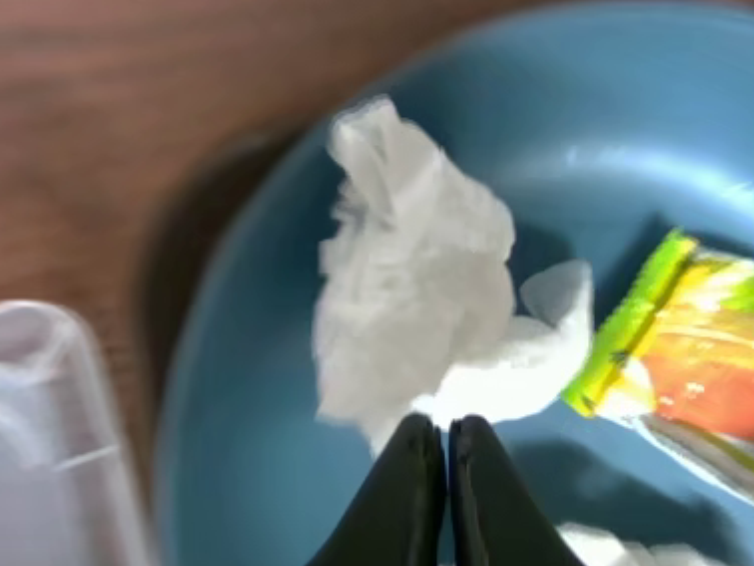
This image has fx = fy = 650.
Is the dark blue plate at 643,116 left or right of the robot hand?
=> Right, as far as I can tell.
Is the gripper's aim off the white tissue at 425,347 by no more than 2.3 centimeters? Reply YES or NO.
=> YES
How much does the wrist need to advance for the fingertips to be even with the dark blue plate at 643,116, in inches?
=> 3.7 inches forward.
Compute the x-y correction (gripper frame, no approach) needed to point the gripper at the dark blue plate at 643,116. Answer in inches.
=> Move 2.2 inches right and 0.8 inches up.
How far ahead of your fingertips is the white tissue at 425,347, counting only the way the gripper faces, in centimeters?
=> About 3.8 centimeters.
